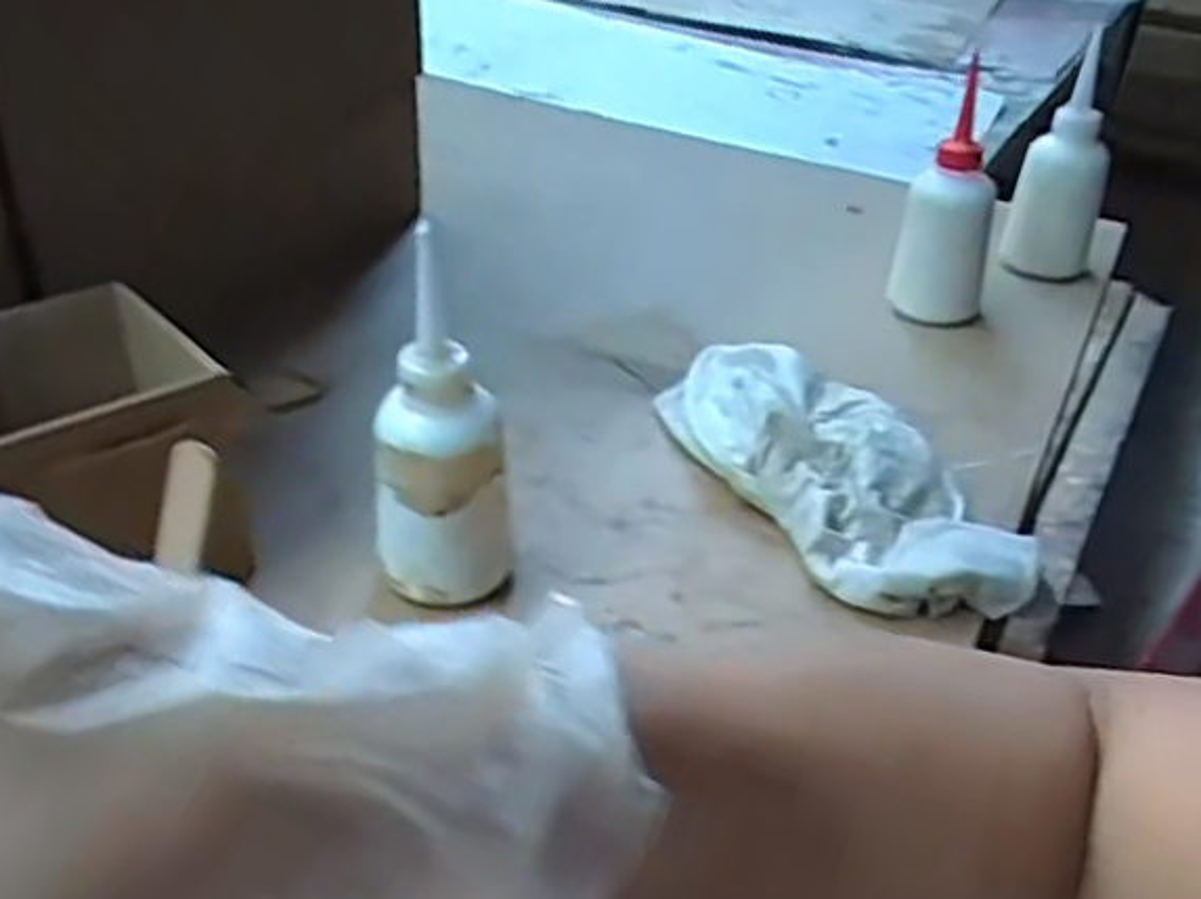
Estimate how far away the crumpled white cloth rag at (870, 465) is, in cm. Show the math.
Opposite edges: (709, 346), (997, 619)
Physical size ≈ 20.5 cm
Apparent size = √((997 - 709)² + (619 - 346)²) = 397 px
Focal length ≈ 1170 px
Depth = focal length · physical size / apparent size = 1170 · 20.5 / 397 = 60.4 cm
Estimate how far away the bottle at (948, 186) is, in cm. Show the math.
Opposite edges: (974, 51), (936, 327)
Physical size ≈ 17.9 cm
Apparent size = √((974 - 936)² + (327 - 51)²) = 279 px
Depth = focal length · physical size / apparent size = 1170 · 17.9 / 279 = 75.1 cm
